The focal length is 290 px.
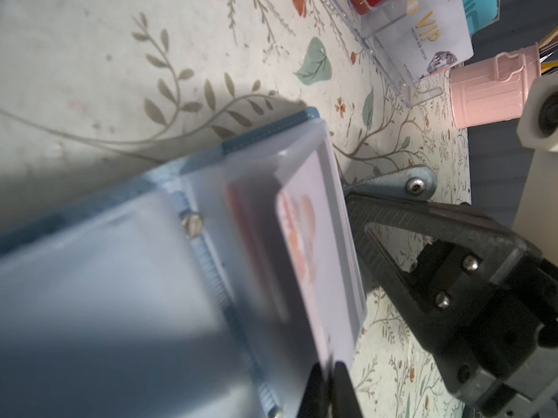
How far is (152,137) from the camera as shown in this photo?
83mm

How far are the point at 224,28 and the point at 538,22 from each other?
2.458 feet

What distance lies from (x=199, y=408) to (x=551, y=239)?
161 millimetres

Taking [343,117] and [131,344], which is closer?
[131,344]

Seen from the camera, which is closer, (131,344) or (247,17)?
(131,344)

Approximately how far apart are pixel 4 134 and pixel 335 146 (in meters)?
0.122

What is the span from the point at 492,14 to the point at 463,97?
0.239m

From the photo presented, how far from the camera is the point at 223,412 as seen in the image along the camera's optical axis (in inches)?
3.48

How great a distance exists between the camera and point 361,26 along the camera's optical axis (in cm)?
17.6

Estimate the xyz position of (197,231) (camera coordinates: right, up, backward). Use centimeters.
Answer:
(-2.1, -0.6, -8.5)

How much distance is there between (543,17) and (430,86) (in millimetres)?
467

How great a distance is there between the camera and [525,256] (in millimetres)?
107

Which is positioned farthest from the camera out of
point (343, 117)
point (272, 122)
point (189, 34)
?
point (343, 117)

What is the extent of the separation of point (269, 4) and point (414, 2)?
111mm

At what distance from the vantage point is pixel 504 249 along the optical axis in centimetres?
10.6

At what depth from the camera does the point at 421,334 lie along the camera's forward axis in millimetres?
126

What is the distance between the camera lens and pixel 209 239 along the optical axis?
8.7 centimetres

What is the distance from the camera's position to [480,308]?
0.117 meters

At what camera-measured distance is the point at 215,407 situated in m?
0.087

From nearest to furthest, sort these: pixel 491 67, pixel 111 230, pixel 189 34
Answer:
pixel 111 230, pixel 189 34, pixel 491 67

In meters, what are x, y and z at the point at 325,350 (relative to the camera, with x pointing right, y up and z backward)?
(0.015, -0.040, -0.086)

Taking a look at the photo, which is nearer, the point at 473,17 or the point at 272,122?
the point at 272,122

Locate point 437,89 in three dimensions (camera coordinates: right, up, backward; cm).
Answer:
(20.3, 14.3, -34.5)
